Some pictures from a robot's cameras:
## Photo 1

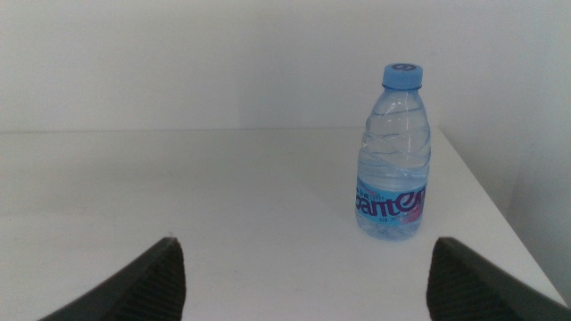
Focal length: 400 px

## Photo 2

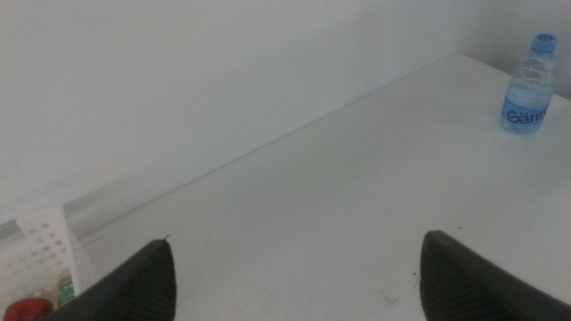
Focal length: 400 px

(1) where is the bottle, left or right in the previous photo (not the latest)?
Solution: Right
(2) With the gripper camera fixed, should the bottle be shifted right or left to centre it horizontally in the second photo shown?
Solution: Left
